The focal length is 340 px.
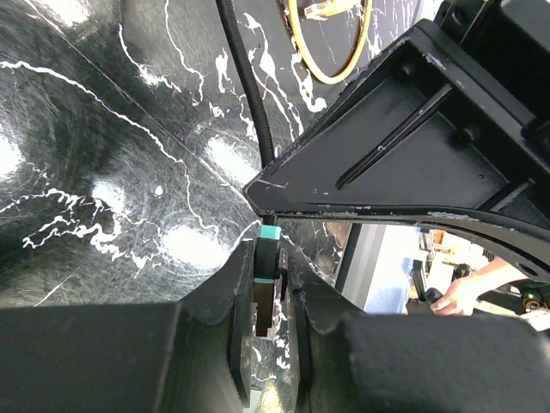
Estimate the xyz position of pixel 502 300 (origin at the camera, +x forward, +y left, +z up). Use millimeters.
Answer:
(1013, -691, -278)

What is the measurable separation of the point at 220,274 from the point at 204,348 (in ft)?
0.189

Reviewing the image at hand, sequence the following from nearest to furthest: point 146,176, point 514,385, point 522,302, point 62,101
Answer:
point 514,385
point 62,101
point 146,176
point 522,302

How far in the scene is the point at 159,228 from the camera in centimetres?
17.5

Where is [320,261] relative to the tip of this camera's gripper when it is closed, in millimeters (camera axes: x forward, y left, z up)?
(216, -50, -37)

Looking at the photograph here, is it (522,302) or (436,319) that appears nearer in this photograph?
(436,319)

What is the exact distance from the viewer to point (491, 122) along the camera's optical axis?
0.098 meters

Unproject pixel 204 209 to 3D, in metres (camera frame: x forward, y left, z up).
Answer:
(0.201, 0.043, 0.000)

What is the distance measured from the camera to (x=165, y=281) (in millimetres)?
184

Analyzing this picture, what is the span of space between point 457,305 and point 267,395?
58.2 centimetres

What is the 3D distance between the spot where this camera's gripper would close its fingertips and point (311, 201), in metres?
0.038

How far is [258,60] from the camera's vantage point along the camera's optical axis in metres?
0.222

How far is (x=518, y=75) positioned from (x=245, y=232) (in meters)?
0.180

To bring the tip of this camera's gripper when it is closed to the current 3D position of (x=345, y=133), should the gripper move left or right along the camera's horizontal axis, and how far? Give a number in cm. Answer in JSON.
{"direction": "right", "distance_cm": 2.7}

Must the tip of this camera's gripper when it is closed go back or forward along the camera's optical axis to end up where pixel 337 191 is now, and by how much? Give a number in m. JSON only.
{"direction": "back", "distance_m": 0.029}

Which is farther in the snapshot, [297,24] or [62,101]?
[297,24]

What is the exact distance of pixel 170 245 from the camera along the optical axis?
7.21 inches

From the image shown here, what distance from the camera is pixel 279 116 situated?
0.834 ft

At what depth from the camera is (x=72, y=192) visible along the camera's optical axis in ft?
0.443

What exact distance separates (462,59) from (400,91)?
2.1 cm

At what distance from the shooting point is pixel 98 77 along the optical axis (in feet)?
0.447

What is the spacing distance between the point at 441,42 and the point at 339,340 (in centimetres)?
10.0

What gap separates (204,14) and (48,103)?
0.319ft

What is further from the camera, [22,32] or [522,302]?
[522,302]

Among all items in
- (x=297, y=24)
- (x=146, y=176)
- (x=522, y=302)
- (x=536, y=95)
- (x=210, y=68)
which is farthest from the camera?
(x=522, y=302)

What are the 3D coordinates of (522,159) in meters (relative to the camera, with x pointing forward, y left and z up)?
(0.098, -0.073, 0.015)

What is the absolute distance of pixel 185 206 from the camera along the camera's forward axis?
188 mm
